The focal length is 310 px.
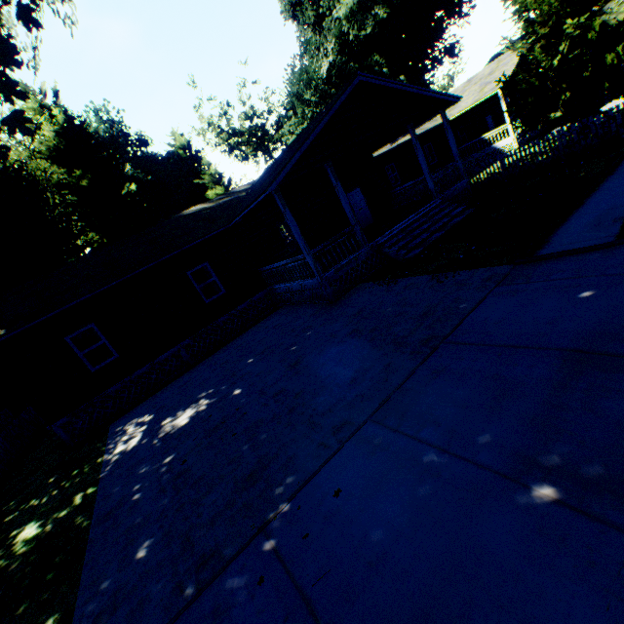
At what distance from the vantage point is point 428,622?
2.46 metres

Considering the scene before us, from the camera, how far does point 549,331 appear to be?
4.67m

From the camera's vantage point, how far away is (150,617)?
3.76 meters

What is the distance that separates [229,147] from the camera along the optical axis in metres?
57.8

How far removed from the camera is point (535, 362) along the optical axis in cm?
426

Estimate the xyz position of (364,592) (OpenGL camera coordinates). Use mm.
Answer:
(475, -2551, -2840)

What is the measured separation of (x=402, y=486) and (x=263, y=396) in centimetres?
452

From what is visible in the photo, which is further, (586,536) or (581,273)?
(581,273)

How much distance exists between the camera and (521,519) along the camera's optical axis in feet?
9.05

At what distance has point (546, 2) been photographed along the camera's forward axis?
13008 millimetres

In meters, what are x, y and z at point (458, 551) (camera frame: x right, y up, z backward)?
(1.30, -2.12, -2.77)

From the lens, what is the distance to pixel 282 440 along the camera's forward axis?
562 centimetres

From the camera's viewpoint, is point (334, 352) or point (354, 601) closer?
point (354, 601)

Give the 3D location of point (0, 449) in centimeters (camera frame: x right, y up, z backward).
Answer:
(-1342, -594, -1344)

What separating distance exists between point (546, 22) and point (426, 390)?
18.2m

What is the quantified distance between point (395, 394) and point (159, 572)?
4.24 m

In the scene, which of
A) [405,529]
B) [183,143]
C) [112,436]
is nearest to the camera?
[405,529]

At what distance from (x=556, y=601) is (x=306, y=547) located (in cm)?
231

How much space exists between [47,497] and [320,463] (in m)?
8.77

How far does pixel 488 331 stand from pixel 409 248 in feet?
22.8

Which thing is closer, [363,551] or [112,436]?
[363,551]

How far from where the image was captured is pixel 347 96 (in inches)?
465

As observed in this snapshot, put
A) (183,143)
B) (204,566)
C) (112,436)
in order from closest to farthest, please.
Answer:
(204,566) → (112,436) → (183,143)
